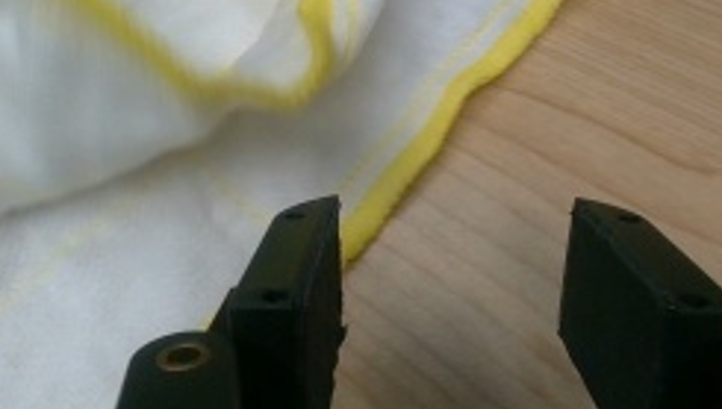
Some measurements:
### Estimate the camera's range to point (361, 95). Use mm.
150 mm or so.

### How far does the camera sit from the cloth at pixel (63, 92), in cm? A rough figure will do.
It's about 13 cm away.

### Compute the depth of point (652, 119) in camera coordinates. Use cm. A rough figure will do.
I'd say 14 cm.

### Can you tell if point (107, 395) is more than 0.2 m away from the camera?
No

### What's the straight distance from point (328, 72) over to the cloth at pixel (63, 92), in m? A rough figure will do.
It comes to 0.05 m.

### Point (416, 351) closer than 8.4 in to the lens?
Yes

